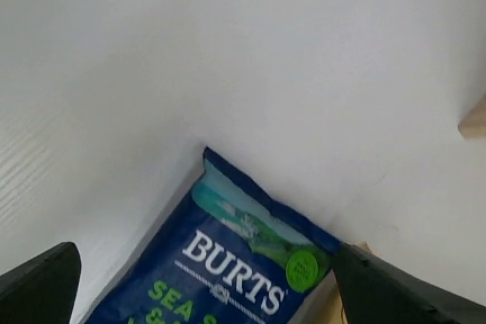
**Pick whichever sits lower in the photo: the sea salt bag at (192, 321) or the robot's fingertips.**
The sea salt bag at (192, 321)

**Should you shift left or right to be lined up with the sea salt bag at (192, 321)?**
Left

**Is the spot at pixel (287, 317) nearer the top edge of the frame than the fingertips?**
No

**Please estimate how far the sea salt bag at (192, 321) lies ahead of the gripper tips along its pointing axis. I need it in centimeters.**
4.9 centimeters

